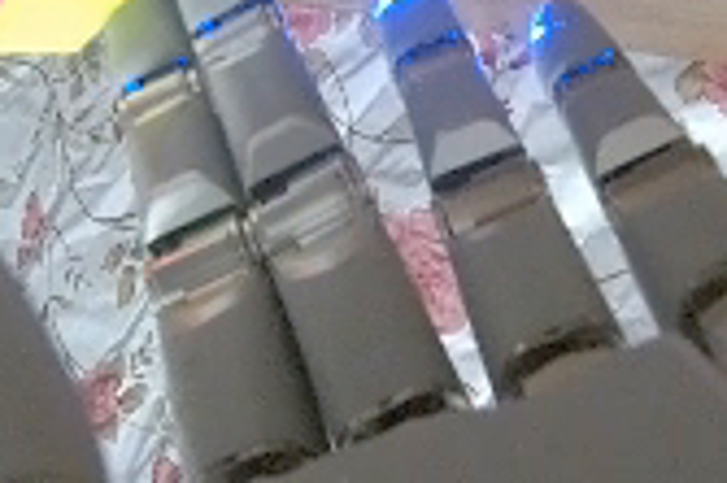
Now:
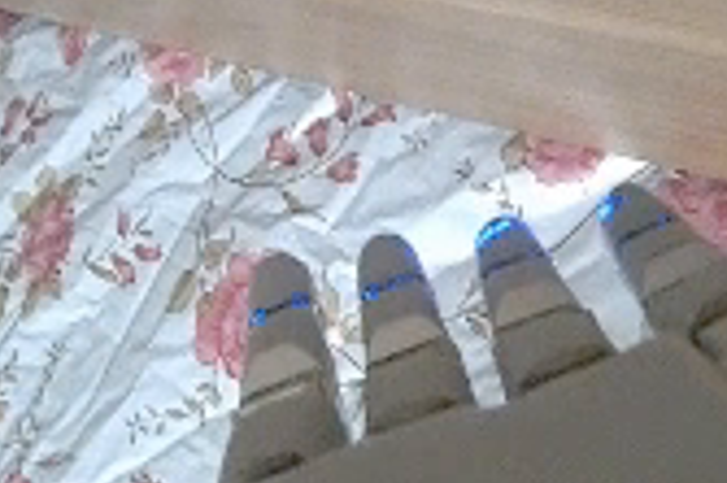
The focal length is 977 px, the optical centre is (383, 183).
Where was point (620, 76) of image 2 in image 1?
out of view
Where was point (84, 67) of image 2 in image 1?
hidden
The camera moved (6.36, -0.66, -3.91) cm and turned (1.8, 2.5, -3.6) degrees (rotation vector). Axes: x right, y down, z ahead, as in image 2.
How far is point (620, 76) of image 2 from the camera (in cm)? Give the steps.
Same point in image 1: out of view, so can't triangulate
Depth: about 40.1 cm
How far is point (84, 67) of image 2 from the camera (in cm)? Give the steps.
Same point in image 1: hidden, so can't triangulate
Depth: about 71.5 cm
